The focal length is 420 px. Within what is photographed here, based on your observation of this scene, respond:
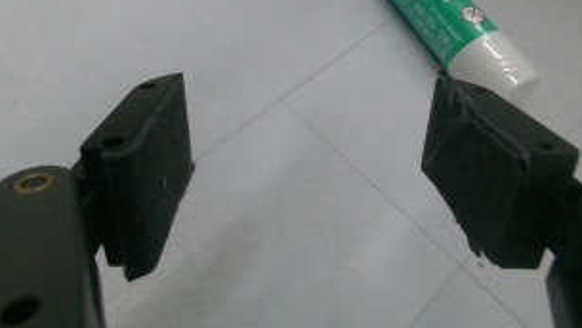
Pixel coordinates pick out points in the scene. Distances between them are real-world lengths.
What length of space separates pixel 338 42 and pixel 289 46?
2.3cm

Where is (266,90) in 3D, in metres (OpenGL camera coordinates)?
(-0.011, 0.031, -0.173)

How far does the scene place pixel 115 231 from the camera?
3.21 inches

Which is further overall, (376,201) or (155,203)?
(376,201)

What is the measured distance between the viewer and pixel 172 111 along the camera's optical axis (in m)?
0.10

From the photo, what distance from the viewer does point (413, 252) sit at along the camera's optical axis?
0.15m

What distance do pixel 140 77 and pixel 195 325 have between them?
10.1cm

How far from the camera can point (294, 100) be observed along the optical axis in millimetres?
173

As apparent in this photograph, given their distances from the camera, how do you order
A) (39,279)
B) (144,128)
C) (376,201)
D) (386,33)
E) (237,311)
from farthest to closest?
(386,33), (376,201), (237,311), (144,128), (39,279)

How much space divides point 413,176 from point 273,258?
0.205 feet

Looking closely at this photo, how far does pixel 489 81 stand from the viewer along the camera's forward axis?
162mm

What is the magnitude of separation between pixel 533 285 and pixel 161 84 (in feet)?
0.46

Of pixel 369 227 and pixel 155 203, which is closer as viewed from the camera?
pixel 155 203

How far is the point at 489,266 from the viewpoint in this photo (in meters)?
0.15

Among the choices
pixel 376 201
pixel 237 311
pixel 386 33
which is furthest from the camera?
pixel 386 33

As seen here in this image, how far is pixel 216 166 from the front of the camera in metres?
0.15

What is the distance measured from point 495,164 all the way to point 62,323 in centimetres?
7.8

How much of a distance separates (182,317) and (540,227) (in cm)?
10.3

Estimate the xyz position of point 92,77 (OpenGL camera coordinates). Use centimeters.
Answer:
(-8.2, 3.6, -16.8)

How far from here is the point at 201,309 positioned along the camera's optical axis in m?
0.13

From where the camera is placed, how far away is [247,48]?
182 mm

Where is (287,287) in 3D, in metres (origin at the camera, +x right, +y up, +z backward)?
(-0.001, -0.040, -0.138)

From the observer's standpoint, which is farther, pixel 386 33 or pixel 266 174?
pixel 386 33
